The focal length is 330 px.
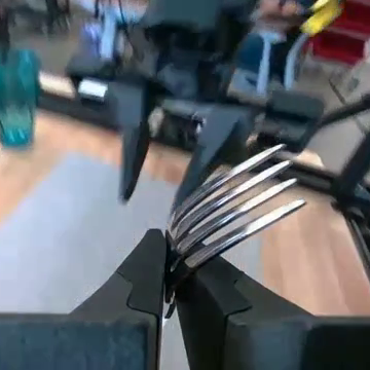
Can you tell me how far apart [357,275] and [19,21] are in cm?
384.0

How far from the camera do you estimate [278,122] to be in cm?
25.3

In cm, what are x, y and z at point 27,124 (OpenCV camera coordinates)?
(-28.0, -10.9, 55.8)

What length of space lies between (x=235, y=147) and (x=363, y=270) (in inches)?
17.32

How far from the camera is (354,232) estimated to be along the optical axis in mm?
647

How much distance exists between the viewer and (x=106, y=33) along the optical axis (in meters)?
1.986

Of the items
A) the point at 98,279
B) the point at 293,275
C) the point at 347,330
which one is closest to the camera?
the point at 347,330

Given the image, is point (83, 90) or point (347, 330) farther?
point (83, 90)

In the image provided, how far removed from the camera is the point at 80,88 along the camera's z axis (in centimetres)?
26.0

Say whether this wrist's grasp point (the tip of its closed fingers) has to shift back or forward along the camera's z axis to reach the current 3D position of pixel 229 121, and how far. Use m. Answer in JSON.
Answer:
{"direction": "forward", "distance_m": 0.115}

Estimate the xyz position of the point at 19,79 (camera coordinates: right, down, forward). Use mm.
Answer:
(-267, -172, 507)

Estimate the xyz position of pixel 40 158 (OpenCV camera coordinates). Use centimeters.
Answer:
(-25.5, -4.7, 55.9)

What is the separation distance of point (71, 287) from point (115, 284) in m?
0.353

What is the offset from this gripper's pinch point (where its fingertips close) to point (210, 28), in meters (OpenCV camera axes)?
(0.021, -0.114, 0.095)

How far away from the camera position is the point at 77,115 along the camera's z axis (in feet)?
2.302

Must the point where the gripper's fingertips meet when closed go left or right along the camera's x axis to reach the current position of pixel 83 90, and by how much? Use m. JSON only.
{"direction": "left", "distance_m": 0.076}

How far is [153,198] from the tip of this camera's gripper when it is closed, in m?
0.451

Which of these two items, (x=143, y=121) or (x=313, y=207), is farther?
(x=313, y=207)

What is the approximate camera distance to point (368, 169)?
2.277 ft

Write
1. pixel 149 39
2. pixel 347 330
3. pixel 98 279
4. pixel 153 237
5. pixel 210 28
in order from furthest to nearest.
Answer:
1. pixel 98 279
2. pixel 149 39
3. pixel 210 28
4. pixel 153 237
5. pixel 347 330

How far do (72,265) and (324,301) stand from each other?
1.140 feet

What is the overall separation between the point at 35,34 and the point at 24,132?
3.226 m

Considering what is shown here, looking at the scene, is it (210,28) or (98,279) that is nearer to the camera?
(210,28)

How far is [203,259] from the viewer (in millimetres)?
84

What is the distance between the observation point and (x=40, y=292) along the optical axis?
0.365m

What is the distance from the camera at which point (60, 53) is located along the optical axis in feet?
9.508

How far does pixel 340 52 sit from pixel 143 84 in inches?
217.33
